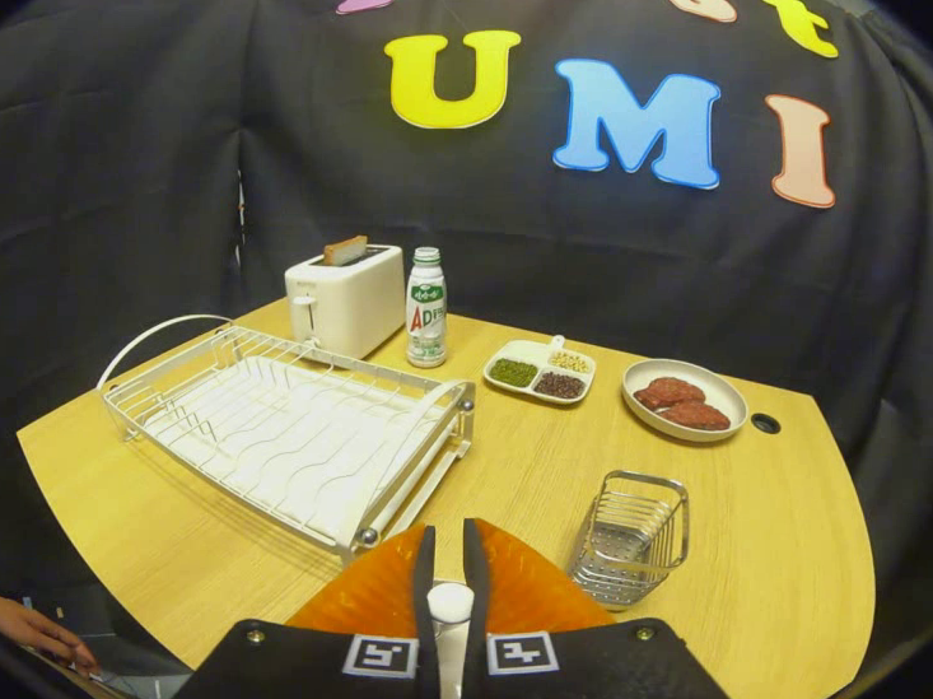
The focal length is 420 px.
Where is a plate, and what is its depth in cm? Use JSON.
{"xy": [526, 350], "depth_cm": 68.3}
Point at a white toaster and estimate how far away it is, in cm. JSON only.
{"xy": [345, 299], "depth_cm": 55.5}
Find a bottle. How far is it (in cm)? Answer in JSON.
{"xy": [424, 290], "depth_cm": 56.7}
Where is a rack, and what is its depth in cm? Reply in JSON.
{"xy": [327, 437], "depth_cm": 45.2}
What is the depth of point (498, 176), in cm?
77.7
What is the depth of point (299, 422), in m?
0.47
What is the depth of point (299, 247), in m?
0.99
